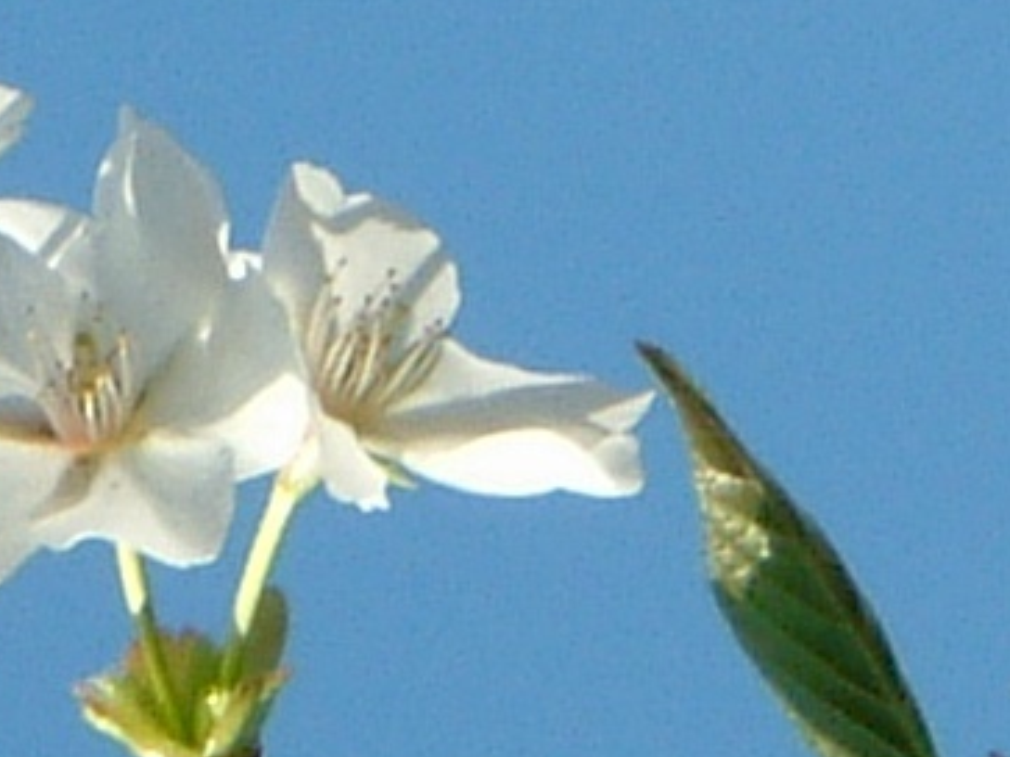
true length of the blossom petal near (516,429) (centimeters)	1.9
depth reading for the cluster of white flowers near (65,318) (centimeters)	32.7
the white cherry blossom near (54,382) ↔ the cluster of white flowers near (65,318) distance (centimeters)	0.5
